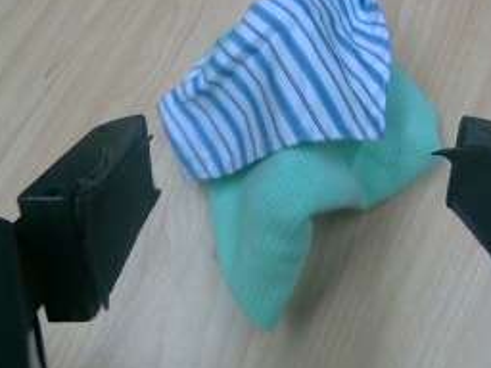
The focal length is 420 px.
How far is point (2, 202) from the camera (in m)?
0.25
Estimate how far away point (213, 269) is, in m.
0.21
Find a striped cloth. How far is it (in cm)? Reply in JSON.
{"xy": [282, 89], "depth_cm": 17.1}
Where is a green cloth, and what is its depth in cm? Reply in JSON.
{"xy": [330, 175], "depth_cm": 16.3}
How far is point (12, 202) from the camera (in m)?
0.25
